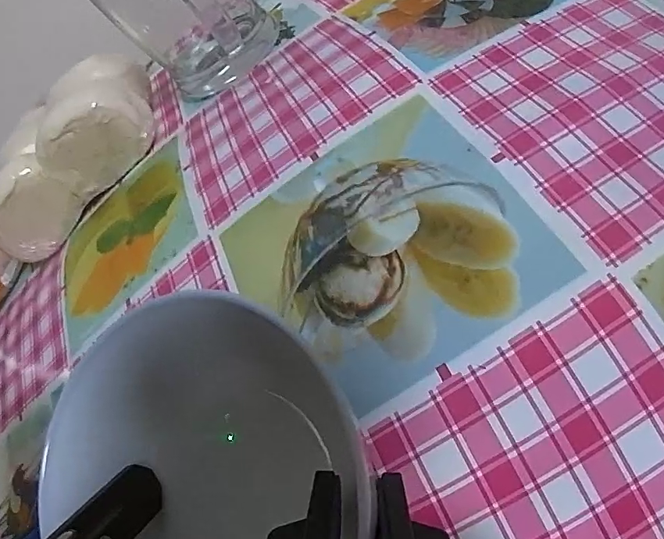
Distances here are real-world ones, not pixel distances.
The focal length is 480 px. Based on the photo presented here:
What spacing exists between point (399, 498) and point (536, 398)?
5.5cm

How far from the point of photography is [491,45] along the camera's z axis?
20.2 centimetres

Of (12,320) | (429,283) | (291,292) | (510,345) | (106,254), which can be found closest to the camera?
(510,345)

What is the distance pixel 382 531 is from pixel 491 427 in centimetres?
5.5

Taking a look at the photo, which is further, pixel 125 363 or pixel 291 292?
pixel 291 292

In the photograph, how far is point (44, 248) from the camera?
0.314 m

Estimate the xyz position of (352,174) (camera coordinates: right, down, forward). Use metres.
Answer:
(0.008, -0.040, 0.201)

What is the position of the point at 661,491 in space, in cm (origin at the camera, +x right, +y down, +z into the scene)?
(8.7, 5.5, 9.5)

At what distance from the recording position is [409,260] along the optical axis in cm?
16.7

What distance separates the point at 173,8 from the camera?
249 mm

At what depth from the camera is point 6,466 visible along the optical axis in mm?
245

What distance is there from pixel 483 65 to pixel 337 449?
0.571 ft

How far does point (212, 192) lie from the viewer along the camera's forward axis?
0.243 m

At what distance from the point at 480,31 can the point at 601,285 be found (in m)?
0.146

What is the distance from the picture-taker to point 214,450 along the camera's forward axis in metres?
0.145

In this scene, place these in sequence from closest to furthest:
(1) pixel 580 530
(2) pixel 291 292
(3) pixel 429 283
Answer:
(1) pixel 580 530
(3) pixel 429 283
(2) pixel 291 292

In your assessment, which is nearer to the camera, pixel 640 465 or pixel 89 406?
pixel 640 465

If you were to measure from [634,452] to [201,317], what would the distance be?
130 millimetres

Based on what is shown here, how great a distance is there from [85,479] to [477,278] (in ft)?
0.489

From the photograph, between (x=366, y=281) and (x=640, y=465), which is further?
(x=366, y=281)

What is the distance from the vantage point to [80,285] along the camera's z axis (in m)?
0.275

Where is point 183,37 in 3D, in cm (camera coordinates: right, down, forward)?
(-9.3, -15.1, 27.2)

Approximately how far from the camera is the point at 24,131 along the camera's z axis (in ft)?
1.026
